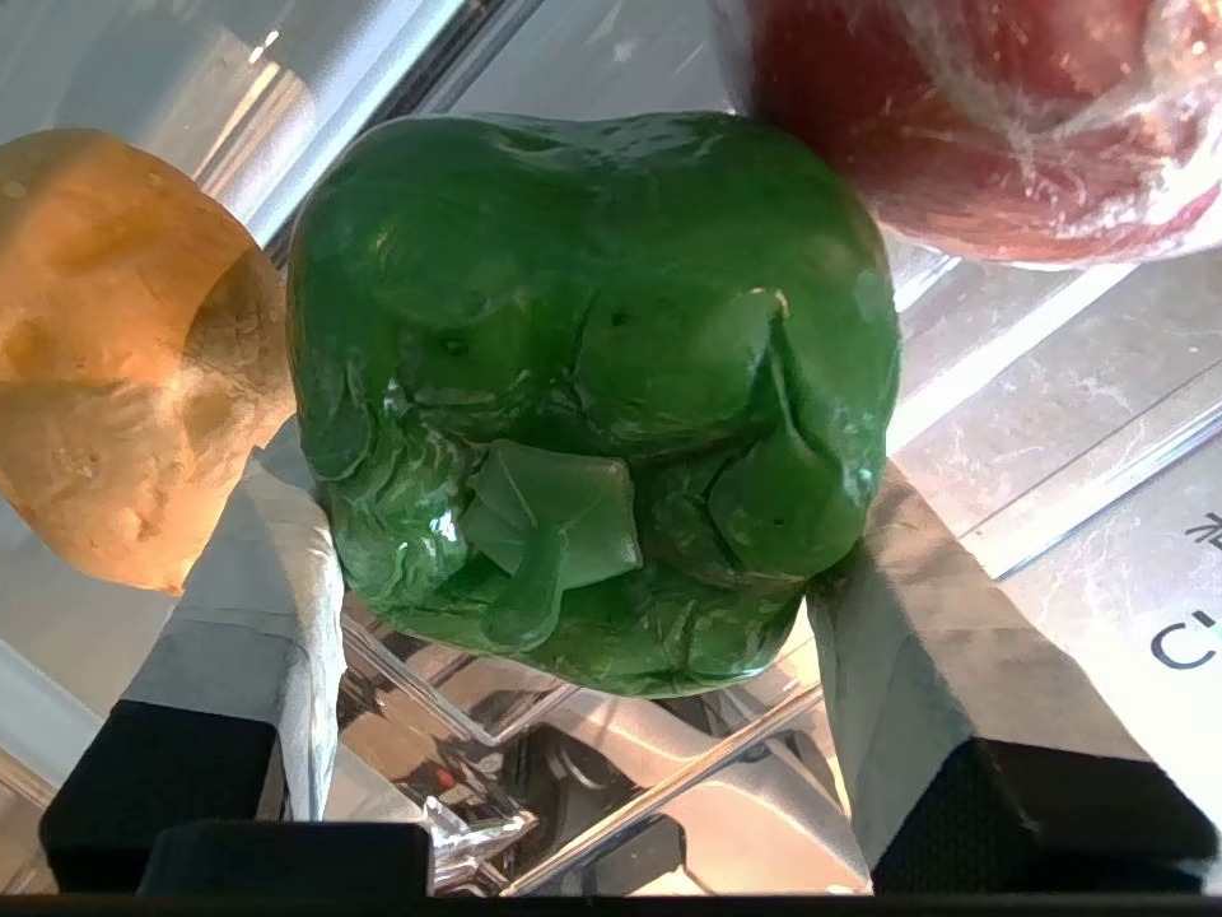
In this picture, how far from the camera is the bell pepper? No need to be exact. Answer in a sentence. From the look of it, the bell pepper is 3 inches from the camera.
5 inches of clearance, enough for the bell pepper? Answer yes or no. Yes.
